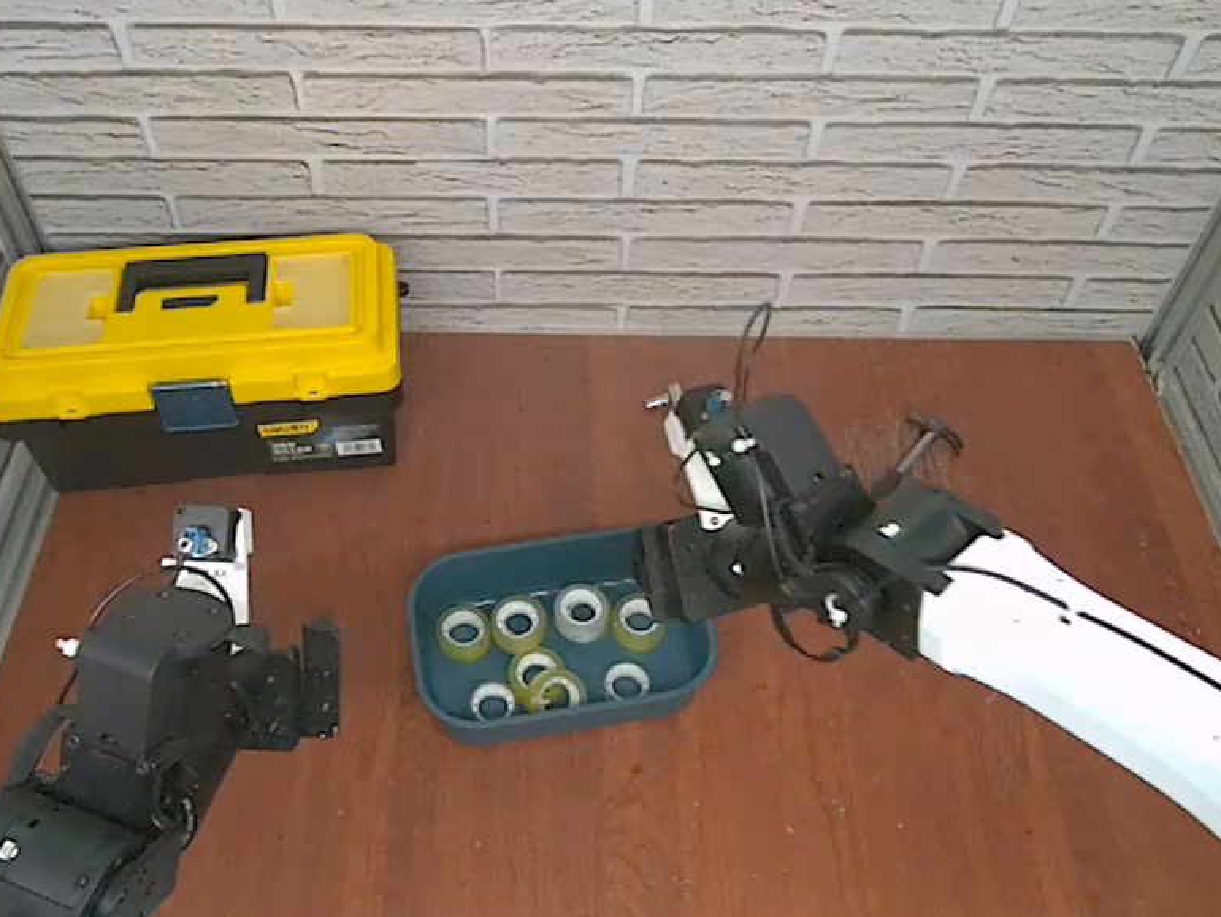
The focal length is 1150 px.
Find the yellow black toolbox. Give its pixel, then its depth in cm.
(122, 362), 98.8 cm
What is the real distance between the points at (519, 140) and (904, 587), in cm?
67.1
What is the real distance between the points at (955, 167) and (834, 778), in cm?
58.9
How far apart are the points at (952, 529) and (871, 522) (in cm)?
4.0
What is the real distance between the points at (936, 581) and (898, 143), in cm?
65.7
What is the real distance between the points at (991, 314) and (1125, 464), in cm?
21.9
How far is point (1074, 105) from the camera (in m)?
1.056
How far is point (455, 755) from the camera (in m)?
0.933
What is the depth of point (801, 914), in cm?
85.7
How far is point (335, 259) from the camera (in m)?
1.062
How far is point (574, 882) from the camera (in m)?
0.877
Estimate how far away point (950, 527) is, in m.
0.585
